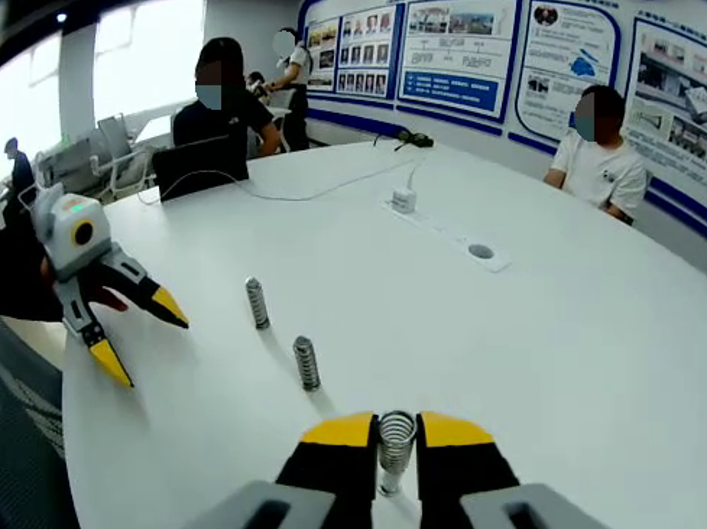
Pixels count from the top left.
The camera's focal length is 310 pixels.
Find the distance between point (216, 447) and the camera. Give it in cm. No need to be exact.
19
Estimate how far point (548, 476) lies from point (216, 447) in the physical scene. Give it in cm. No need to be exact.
26
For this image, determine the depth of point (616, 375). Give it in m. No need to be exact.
0.23
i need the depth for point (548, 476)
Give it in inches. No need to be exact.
6
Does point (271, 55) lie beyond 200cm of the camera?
yes
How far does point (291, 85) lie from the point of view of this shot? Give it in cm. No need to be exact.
224
